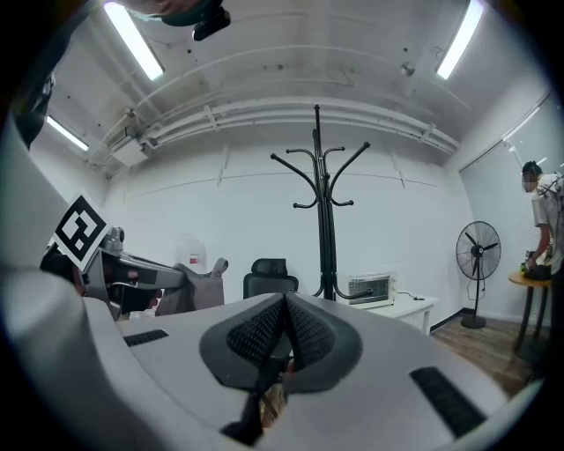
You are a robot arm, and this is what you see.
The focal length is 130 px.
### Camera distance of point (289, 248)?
About 4.6 feet

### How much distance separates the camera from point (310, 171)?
About 5.3 feet

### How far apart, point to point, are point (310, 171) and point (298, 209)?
About 1.8 feet

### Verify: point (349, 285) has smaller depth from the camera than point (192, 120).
Yep

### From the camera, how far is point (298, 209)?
About 4.9 feet

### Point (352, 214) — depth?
About 4.7 feet

